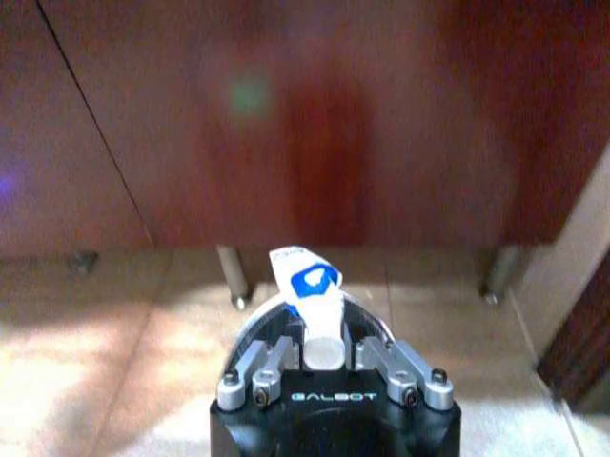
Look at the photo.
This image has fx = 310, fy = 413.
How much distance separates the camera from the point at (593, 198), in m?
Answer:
Looks like 0.462 m.
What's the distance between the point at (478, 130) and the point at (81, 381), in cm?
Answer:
Just about 90.6 cm.
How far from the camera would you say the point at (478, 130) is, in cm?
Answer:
About 43.0 cm.
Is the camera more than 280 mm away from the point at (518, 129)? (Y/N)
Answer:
Y
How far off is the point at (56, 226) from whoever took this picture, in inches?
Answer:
Around 23.9 in.
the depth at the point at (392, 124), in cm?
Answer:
The point at (392, 124) sits about 43.5 cm away.
